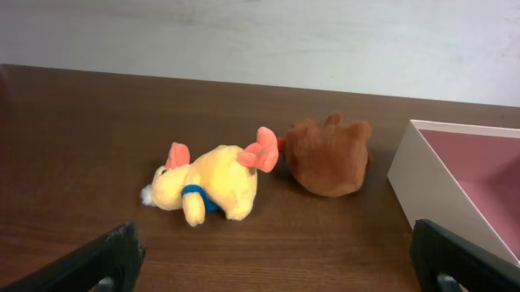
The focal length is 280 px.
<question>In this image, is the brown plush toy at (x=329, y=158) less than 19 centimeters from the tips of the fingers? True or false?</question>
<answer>false</answer>
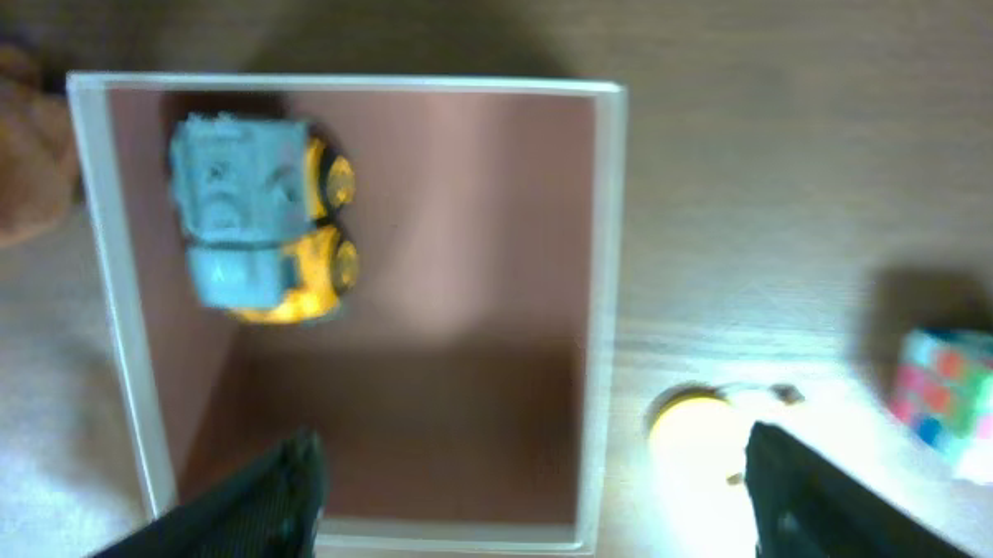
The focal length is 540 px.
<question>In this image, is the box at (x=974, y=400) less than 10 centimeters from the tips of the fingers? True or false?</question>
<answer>false</answer>
